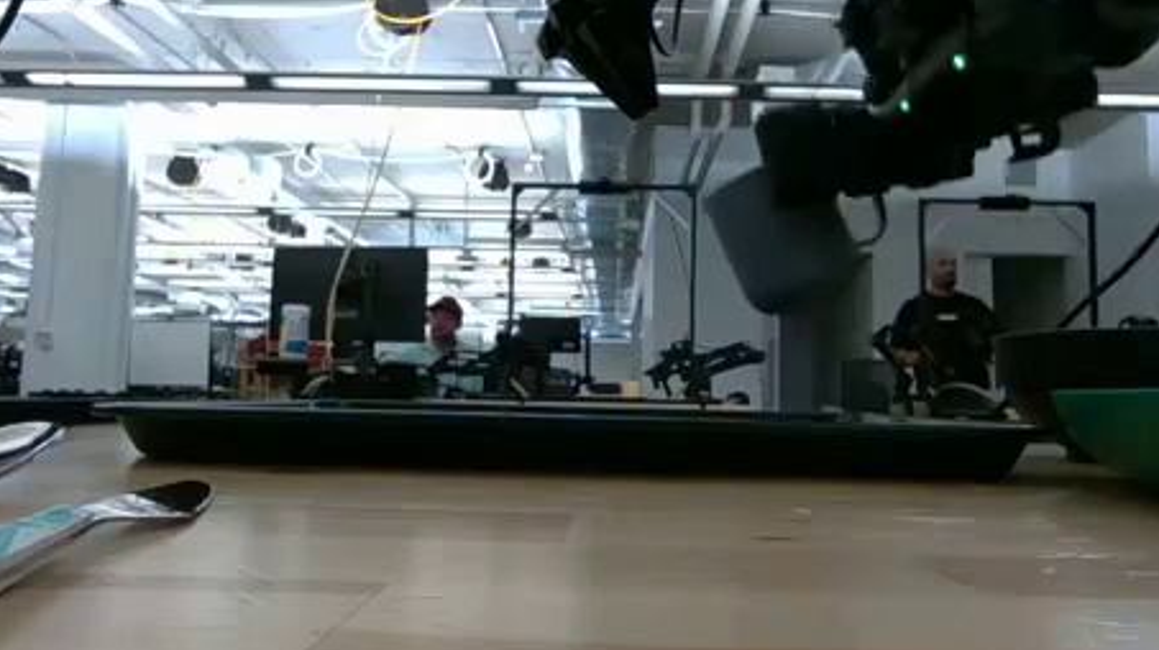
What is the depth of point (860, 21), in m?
0.477
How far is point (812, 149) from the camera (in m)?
0.489
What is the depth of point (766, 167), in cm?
50.7
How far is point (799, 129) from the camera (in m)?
0.491
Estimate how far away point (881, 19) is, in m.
0.486
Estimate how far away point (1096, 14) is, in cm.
39.6
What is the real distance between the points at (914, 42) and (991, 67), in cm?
9.7
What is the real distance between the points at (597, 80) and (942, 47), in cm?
27.6
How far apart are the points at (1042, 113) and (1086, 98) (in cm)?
2.4
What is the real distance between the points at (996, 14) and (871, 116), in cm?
12.0
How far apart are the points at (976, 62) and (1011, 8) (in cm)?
3.1
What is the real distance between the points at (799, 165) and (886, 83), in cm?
6.8
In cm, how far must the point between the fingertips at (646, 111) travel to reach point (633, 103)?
1.8
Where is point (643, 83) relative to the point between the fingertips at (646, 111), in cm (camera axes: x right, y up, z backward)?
-0.3, 1.4, 2.6
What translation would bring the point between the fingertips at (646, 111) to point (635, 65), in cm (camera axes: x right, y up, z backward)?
-0.9, 2.4, 3.2
